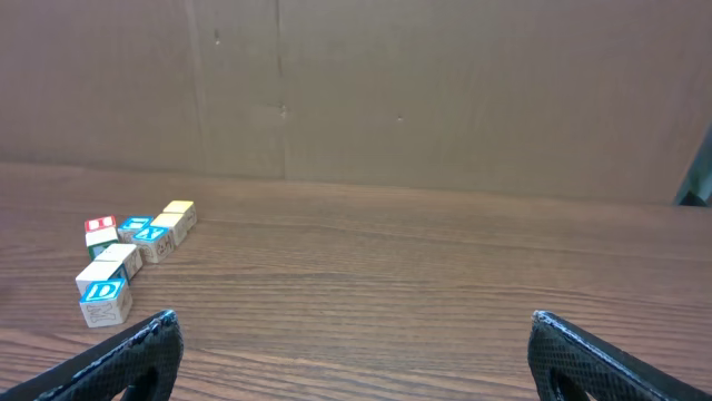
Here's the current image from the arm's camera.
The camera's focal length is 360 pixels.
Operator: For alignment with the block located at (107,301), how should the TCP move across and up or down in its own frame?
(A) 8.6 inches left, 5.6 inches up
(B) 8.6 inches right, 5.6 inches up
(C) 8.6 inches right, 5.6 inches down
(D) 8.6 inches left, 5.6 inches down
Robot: D
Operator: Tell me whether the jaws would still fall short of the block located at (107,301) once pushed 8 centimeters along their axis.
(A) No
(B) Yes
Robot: B
